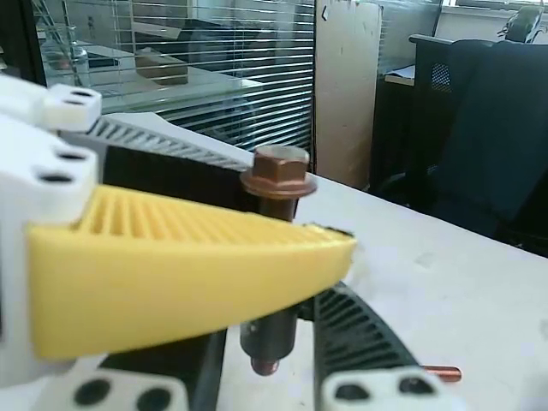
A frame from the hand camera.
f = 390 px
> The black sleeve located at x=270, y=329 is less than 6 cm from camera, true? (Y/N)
N.
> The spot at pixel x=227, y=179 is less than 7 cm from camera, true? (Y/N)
N.
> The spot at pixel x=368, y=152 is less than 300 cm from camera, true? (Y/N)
Y.
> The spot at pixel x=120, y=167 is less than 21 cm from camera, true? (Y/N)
Y.
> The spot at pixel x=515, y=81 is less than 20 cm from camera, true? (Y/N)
N.
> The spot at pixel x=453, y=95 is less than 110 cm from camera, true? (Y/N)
Y.
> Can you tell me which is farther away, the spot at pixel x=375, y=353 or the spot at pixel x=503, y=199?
The spot at pixel x=503, y=199.
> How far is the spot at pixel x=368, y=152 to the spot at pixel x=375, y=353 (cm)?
142.8 cm.
